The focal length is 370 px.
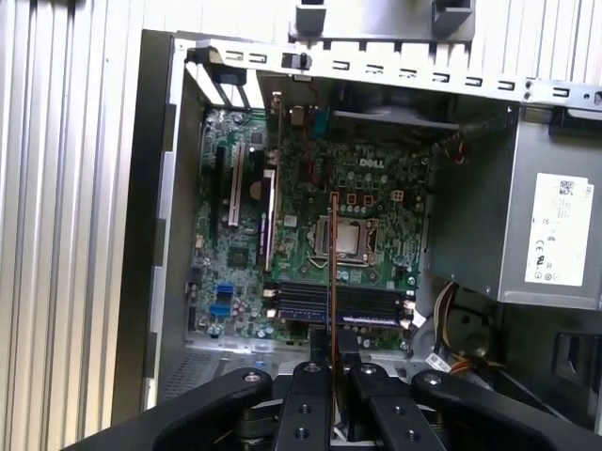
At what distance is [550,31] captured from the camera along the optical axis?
41.4 cm

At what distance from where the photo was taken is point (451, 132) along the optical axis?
0.880ft

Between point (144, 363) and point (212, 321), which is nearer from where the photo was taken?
point (144, 363)

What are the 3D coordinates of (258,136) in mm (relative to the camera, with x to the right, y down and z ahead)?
(-46, -98, 392)

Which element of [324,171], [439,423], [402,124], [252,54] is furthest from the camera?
[324,171]

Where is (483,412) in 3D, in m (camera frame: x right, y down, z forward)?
(0.048, 0.049, 0.097)

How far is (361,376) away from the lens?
0.381 feet

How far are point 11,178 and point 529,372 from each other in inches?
22.78

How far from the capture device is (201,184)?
393mm

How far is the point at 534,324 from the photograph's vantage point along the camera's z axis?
1.184ft

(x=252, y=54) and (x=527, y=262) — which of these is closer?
(x=252, y=54)

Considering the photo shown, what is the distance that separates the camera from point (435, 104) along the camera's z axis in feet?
0.85

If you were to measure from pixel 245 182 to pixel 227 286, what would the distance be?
0.364 feet

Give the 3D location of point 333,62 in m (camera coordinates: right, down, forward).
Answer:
(0.021, -0.108, 0.238)

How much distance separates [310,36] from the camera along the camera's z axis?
0.40 metres

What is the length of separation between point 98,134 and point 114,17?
0.13m

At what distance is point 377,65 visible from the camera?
0.785 ft

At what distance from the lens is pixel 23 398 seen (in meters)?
0.41

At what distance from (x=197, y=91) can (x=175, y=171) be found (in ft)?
0.42

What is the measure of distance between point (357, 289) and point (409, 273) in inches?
2.37

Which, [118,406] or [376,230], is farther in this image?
[376,230]

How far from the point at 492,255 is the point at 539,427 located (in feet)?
0.70

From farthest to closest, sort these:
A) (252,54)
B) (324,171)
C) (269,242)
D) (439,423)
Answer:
(324,171) > (269,242) > (252,54) > (439,423)
